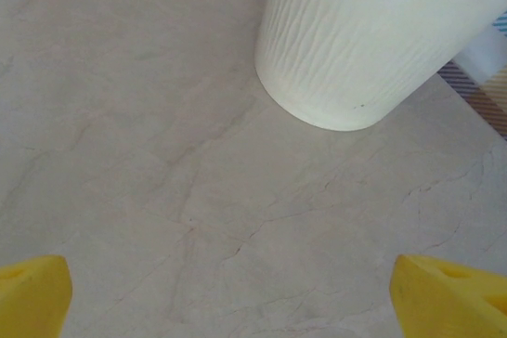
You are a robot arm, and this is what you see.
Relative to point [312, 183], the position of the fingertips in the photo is lower.
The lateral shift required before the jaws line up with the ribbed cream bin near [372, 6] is 12.9 centimetres right.
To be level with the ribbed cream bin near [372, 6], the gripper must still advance 27.4 centimetres.
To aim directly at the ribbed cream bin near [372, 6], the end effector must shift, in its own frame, up.
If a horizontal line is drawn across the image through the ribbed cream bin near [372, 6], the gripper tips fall below it.
